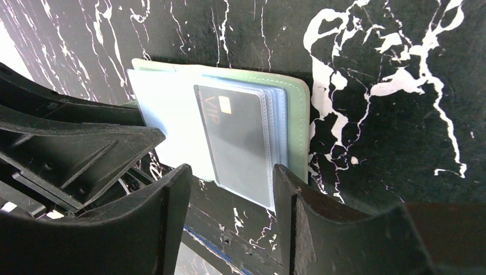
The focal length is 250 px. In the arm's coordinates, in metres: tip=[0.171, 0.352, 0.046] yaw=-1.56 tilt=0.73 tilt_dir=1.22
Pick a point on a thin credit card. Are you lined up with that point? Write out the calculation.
Thin credit card: at (233, 116)
Where the gripper would land if it went straight down: (248, 154)
Error right in the image: about -0.012 m
Error up in the image: about 0.024 m
Image right, in the arm's axes = (cos(yaw), sin(yaw)) = (cos(-1.56), sin(-1.56)) = (0.011, -1.000)
Image up, in the arm's axes = (-sin(yaw), cos(yaw)) = (1.000, 0.011)
Move = error right * image right + error up * image up = -0.012 * (0.011, -1.000) + 0.024 * (1.000, 0.011) = (0.024, 0.012) m
Target = tip + move = (0.171, 0.352) + (0.024, 0.012) = (0.195, 0.364) m
Distance to move = sqrt(0.024^2 + 0.012^2) = 0.027 m
Lined up (within 0.02 m)? 0.027 >= 0.02, so no
